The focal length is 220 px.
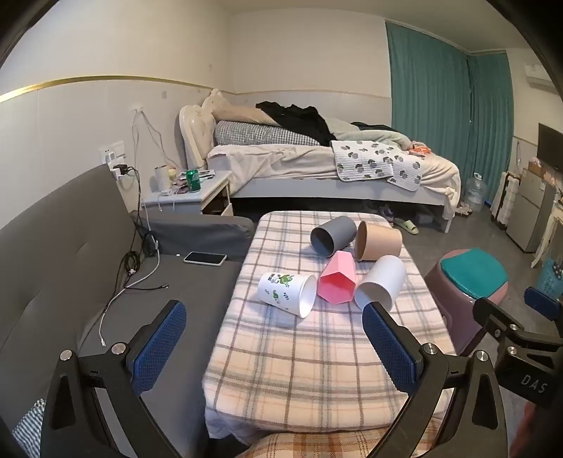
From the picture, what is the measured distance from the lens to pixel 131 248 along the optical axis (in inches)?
29.49

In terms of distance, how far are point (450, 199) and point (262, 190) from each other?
1466mm

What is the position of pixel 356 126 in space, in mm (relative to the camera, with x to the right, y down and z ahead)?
(943, -1305, 2084)

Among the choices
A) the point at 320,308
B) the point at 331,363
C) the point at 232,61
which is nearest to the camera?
the point at 331,363

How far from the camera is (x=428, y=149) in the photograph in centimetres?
139.4

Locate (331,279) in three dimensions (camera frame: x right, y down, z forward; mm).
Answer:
(95, 62, 342)

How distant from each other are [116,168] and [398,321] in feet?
3.551

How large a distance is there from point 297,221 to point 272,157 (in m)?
0.906

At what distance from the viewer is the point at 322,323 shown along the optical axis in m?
0.326

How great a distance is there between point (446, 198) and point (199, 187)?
1738 mm

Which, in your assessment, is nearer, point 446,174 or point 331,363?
point 331,363

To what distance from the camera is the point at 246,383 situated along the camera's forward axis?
0.244 metres

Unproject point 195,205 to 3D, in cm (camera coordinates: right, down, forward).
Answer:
(-37.7, -17.1, 99.4)

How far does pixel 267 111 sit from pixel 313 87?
1.295 m

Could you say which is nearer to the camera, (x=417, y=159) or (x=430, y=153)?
(x=417, y=159)

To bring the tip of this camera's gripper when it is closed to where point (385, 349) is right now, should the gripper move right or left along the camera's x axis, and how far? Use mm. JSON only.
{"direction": "right", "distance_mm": 49}

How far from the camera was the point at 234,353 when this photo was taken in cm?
28.6

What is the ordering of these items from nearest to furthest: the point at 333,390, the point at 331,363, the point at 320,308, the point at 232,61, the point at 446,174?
the point at 333,390, the point at 331,363, the point at 320,308, the point at 446,174, the point at 232,61

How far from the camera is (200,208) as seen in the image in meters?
1.007

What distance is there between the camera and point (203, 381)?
0.808 ft

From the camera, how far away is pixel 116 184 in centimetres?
75.9

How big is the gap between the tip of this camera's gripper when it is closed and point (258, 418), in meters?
0.196

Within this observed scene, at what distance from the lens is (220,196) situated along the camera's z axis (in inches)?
54.42

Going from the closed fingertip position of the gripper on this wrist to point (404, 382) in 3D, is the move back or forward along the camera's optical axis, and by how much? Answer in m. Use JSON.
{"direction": "back", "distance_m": 0.074}

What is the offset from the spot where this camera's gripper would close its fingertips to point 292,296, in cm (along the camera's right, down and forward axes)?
(2.9, 4.6, 18.1)

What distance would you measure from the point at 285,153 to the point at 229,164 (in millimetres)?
395

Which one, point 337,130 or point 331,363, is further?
point 337,130
